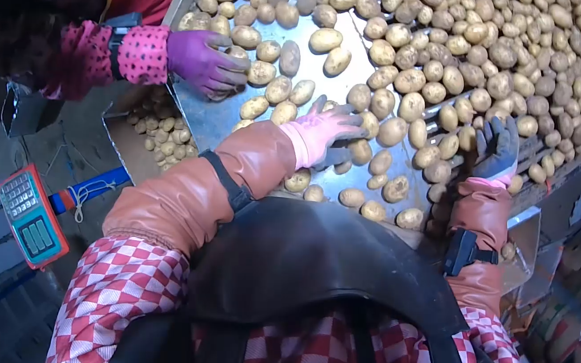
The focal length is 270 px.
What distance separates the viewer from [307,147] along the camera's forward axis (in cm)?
41.3

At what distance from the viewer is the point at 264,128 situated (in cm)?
40.0

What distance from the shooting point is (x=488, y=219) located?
0.343m

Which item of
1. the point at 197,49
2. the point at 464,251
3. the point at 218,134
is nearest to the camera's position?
the point at 464,251

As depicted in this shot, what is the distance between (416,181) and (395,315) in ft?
1.424

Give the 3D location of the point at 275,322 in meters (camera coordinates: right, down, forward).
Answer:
(-0.011, 0.098, 0.171)

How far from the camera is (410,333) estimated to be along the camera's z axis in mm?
158

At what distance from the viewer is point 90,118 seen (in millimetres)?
1471

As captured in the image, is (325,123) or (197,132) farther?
(197,132)

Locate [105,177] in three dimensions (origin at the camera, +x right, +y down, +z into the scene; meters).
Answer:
(-0.637, 0.007, 0.789)

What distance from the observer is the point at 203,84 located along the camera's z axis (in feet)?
1.463

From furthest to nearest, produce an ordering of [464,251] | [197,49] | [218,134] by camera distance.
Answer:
[218,134] → [197,49] → [464,251]

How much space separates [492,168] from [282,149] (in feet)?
1.126

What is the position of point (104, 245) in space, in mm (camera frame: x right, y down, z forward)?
(-191, 72, 230)

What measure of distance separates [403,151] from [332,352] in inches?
18.76

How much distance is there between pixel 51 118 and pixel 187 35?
217.3 cm

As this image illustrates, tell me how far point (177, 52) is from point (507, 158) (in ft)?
1.897

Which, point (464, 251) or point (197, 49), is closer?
point (464, 251)

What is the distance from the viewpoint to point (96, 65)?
32.7 cm

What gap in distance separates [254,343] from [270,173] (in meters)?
0.252

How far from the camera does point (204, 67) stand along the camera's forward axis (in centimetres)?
40.7

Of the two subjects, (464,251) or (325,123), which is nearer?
(464,251)

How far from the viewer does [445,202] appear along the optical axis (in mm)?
514
